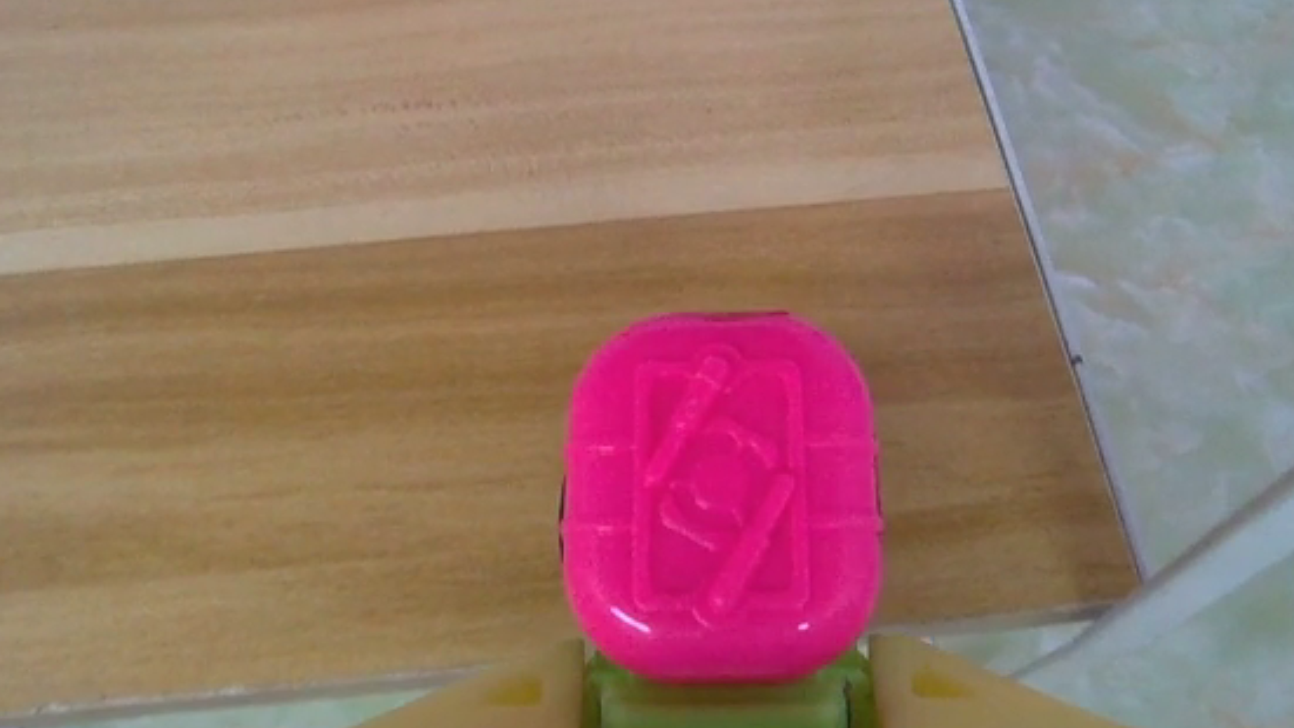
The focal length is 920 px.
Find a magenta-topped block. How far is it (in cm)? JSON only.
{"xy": [722, 517], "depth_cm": 7.1}
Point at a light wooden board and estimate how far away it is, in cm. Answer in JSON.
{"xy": [332, 153], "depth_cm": 18.1}
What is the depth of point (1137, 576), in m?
0.136
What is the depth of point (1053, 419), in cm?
14.9
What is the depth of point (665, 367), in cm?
7.5
